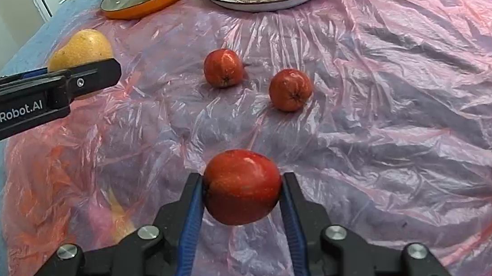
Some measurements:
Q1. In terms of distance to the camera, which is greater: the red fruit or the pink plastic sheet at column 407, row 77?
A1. The pink plastic sheet is the more distant one.

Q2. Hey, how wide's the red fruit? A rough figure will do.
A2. The red fruit: about 3 cm.

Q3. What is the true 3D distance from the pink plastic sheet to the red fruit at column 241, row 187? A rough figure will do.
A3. approx 17 cm

